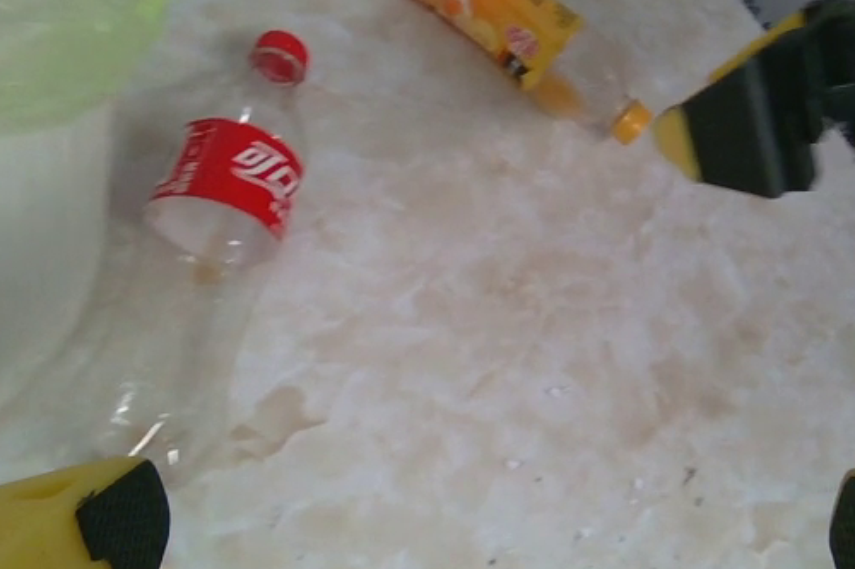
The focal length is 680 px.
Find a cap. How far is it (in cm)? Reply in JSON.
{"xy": [277, 57], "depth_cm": 36.6}
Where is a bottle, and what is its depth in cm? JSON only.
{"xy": [218, 212], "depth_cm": 29.8}
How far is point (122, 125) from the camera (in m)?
0.357
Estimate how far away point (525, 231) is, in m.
0.440
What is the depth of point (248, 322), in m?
0.341
